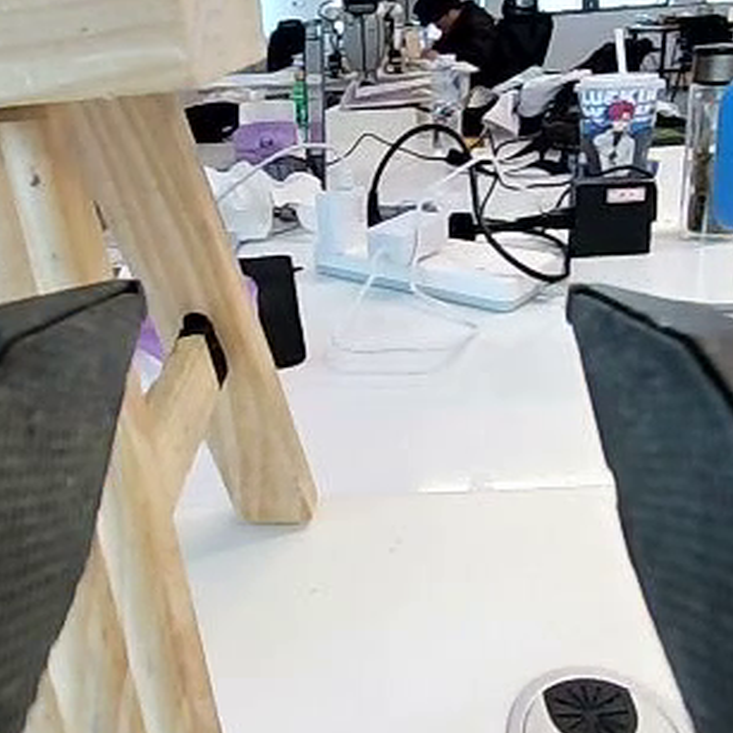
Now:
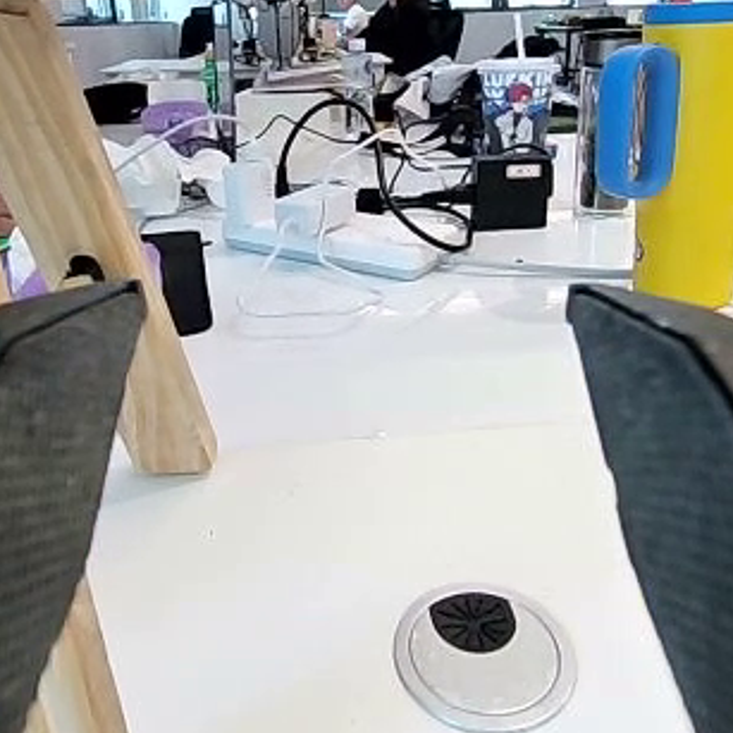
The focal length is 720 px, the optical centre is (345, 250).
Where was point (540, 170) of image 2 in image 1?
[644, 194]
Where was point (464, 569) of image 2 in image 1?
[579, 651]
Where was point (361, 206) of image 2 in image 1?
[453, 232]
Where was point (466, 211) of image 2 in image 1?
[563, 236]
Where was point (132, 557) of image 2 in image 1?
[239, 609]
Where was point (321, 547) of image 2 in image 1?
[428, 611]
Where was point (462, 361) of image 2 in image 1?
[567, 405]
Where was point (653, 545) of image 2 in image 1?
on the gripper
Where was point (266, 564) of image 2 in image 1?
[373, 626]
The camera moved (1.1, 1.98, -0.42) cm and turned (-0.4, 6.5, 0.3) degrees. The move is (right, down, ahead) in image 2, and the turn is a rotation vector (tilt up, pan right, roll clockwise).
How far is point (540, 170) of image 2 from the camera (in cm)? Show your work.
Match in image 1: (644, 194)
Lens distortion: small
Without the rotation = (644, 194) rotated by (0.4, -6.5, -0.3) degrees = (552, 190)
Disparity in y = 190 - 170 = 20 px
Pixels from centre = 190 - 250 = -60 px
Depth = (focal length * move down - pixels from centre * move ahead) / disparity = (720 * 1.98 - (-60) * (-0.42)) / 20 = (1425.6 - 25.2) / 20 = 1400.4 / 20 = 70.0 cm
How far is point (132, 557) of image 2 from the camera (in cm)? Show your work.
Match in image 1: (239, 609)
Lens distortion: small
Without the rotation = (239, 609) rotated by (0.4, -6.5, -0.3) degrees = (156, 612)
Disparity in y = 612 - 557 = 55 px
Pixels from centre = 612 - 250 = 362 px
Depth = (focal length * move down - pixels from centre * move ahead) / disparity = (720 * 1.98 - 362 * (-0.42)) / 55 = (1425.6 - (-152.04)) / 55 = 1577.64 / 55 = 28.7 cm
